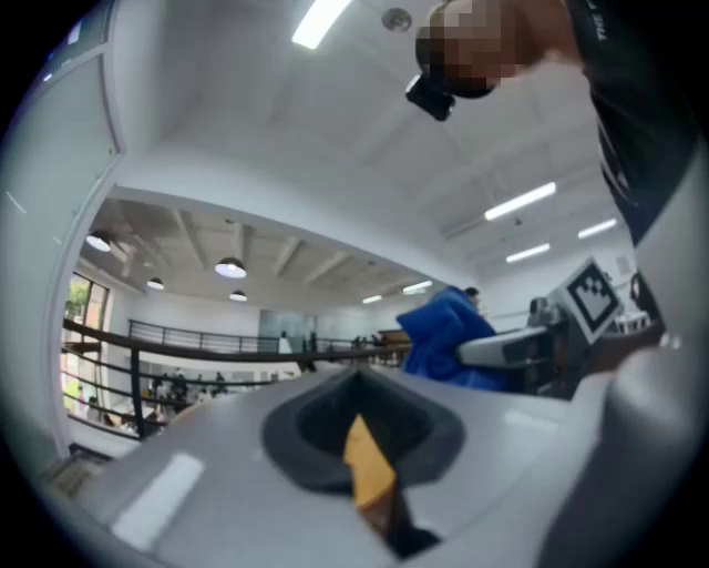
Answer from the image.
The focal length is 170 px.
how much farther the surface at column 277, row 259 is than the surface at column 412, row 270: 8.5 ft
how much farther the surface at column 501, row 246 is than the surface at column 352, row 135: 6.7 ft
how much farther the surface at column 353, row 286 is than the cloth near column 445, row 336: 22.7 ft
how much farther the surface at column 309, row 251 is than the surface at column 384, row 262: 8.1 ft
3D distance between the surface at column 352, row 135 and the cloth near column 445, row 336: 9.7 ft
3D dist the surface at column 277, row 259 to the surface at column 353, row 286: 10.7 ft
